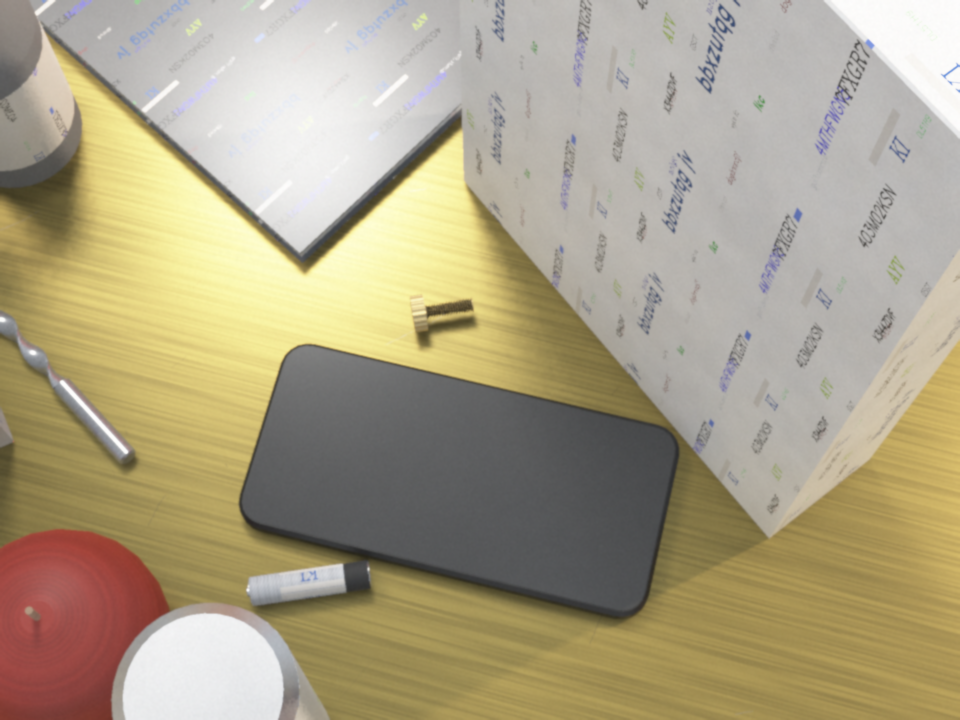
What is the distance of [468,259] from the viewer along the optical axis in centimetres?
65.4

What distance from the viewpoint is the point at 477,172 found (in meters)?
0.643

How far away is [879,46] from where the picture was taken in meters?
0.348

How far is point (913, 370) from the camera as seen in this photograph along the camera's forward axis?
0.492m

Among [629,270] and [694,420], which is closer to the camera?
[629,270]

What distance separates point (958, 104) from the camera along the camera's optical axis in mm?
343

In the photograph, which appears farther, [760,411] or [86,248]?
[86,248]

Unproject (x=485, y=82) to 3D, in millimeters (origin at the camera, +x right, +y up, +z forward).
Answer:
(2, 96, 570)

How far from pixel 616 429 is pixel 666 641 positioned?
0.081 metres

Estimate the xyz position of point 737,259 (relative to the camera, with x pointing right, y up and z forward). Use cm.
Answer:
(7.5, 2.9, 47.8)

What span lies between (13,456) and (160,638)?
186 millimetres

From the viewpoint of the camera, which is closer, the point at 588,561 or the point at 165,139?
the point at 588,561

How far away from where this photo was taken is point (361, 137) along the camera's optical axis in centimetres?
66.2

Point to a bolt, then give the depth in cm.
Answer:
(435, 310), 63.7 cm

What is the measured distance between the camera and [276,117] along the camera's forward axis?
26.18 inches

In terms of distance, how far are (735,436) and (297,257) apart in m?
0.192

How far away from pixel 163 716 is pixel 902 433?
31.0 cm

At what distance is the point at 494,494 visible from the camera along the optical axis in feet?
2.006
